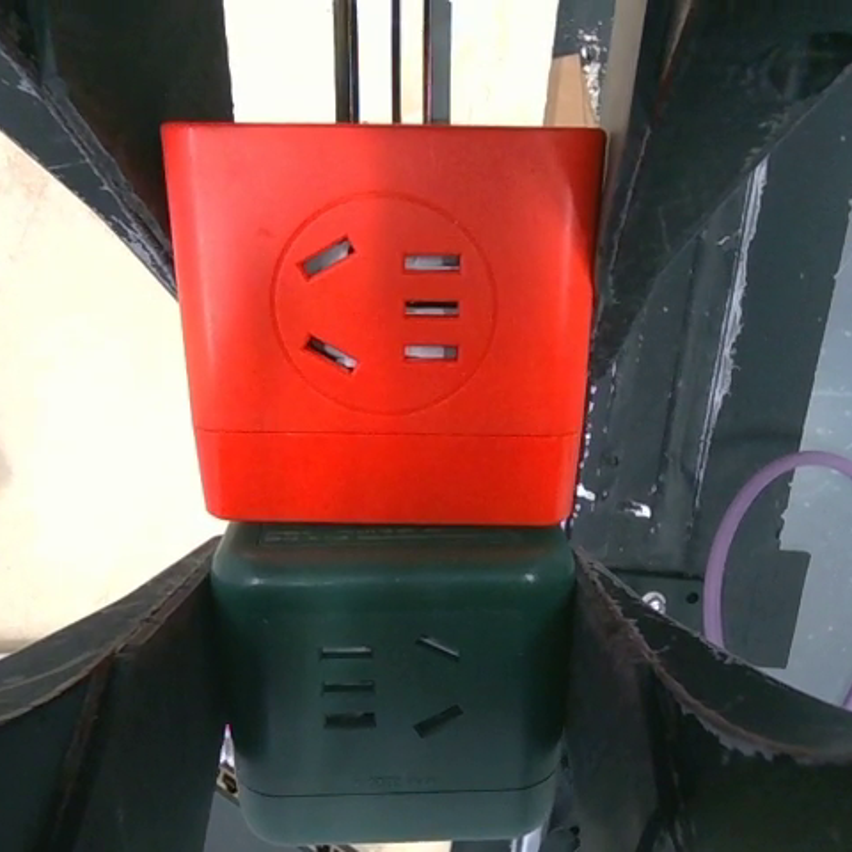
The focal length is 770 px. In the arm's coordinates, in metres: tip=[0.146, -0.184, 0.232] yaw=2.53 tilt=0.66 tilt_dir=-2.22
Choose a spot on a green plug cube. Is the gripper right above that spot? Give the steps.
Green plug cube: at (389, 712)
Where the gripper would land: (402, 557)
Error right in the image ≈ -0.003 m
Error up in the image ≈ -0.015 m
Image right, in the arm's axes = (cos(yaw), sin(yaw)) = (cos(2.53), sin(2.53)) = (-0.819, 0.574)
Image up, in the arm's axes = (-sin(yaw), cos(yaw)) = (-0.574, -0.819)
Move = error right × image right + error up × image up = -0.003 × (-0.819, 0.574) + (-0.015) × (-0.574, -0.819) = (0.011, 0.011) m
Target = tip + move = (0.146, -0.184) + (0.011, 0.011) = (0.157, -0.173) m
Distance to move = √(0.011² + 0.011²) = 0.016 m
Lined up (within 0.02 m)? 0.016 < 0.02, so yes
